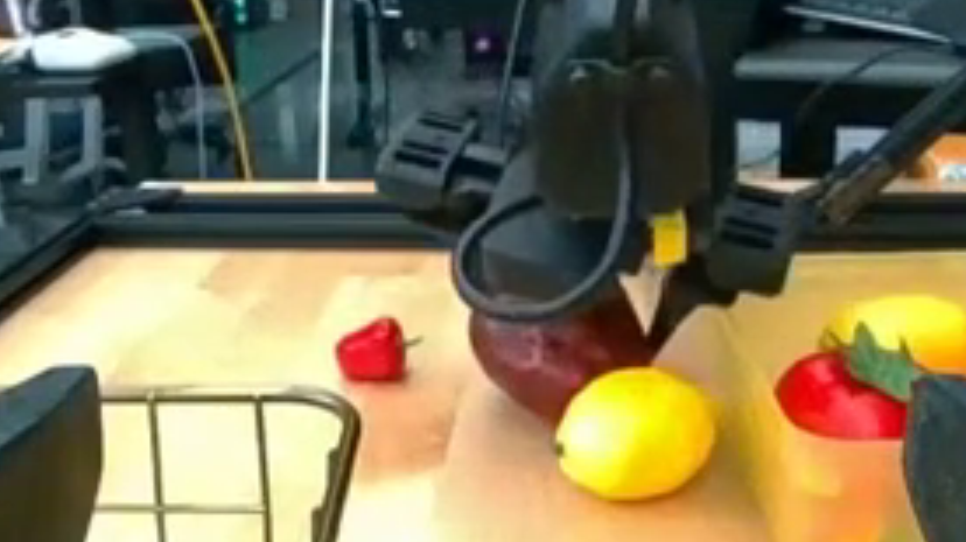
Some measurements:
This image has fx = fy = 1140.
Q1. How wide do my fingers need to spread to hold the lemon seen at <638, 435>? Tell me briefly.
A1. The lemon seen at <638, 435>: about 6.3cm.

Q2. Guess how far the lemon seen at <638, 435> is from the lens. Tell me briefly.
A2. Depth: 44.6cm.

